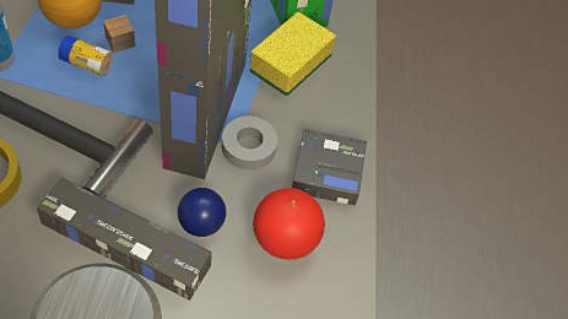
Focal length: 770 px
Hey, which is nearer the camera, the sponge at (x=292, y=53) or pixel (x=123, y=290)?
pixel (x=123, y=290)
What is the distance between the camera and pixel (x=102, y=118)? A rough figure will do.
93 centimeters
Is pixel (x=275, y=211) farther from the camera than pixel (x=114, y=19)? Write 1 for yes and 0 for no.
0
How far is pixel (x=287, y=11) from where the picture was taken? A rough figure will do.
100 centimeters
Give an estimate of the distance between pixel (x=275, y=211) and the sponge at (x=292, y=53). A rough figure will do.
25 centimeters
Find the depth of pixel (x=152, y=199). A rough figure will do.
87 centimeters
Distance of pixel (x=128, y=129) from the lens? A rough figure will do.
90 centimeters
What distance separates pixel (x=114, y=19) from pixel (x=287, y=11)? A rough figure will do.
22 centimeters
